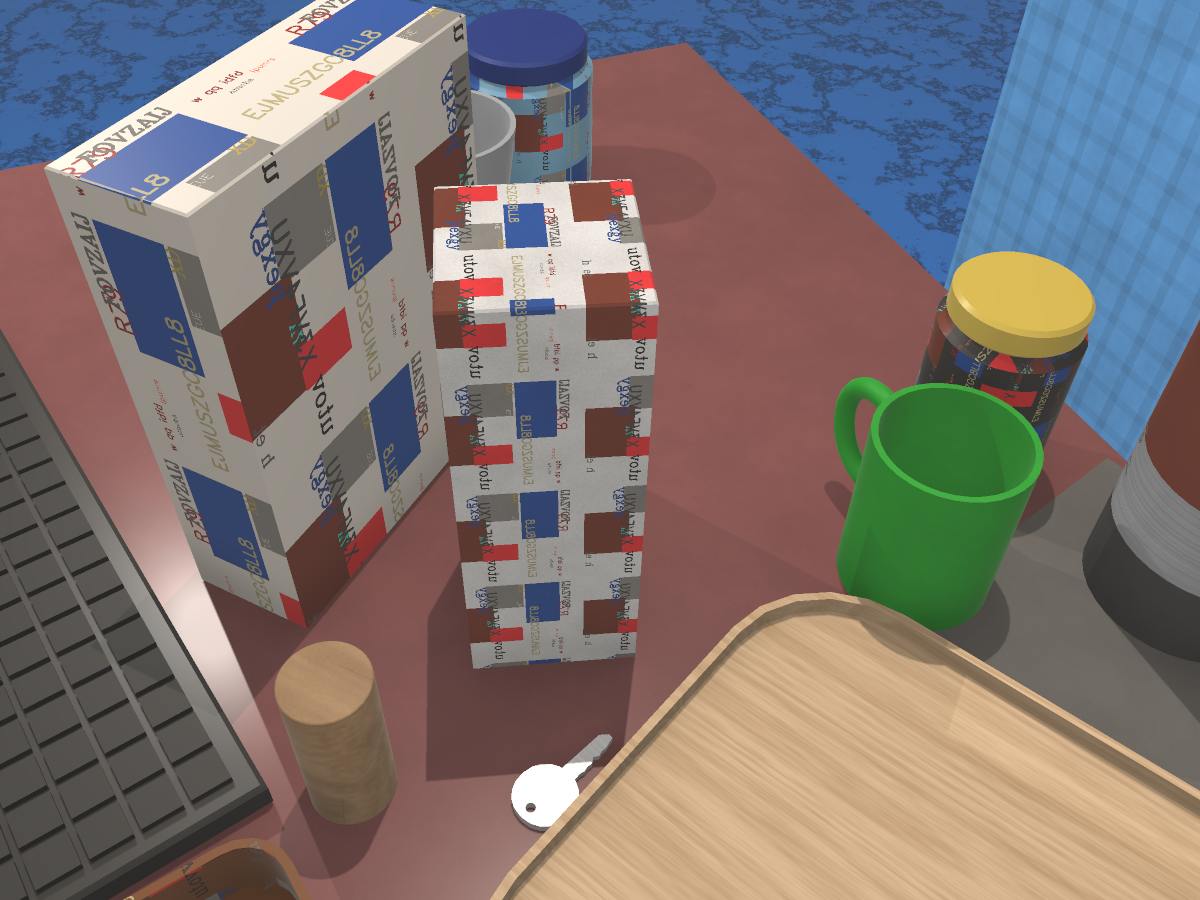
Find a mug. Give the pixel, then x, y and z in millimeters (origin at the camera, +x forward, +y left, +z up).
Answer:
[921, 526], at (450, -130, -31)

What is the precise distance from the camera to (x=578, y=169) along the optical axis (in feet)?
2.34

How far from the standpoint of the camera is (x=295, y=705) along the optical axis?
38.0 centimetres

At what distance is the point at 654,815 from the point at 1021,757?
15.1cm

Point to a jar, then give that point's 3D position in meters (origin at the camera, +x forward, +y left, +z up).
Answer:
(538, 89), at (0.662, 0.037, 0.214)

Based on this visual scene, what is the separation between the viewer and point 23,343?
2.041 feet

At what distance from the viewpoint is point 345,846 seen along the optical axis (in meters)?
0.42

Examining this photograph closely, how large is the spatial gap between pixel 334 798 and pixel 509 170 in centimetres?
36.4

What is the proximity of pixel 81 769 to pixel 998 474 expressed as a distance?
1.295ft

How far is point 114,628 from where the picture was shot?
471mm

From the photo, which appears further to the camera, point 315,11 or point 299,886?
point 315,11

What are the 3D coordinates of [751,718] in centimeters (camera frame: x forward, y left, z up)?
(45.8, -6.2, -11.1)

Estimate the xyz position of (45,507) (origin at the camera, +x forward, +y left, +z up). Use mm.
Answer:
(515, 256, -27)

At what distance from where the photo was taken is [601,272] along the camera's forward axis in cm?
35.5

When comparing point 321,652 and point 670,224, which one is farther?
point 670,224

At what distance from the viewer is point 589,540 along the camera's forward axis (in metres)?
0.42

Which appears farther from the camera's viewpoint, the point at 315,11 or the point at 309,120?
the point at 315,11

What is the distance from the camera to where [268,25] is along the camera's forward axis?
7.528 ft

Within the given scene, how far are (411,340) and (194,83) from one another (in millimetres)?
138
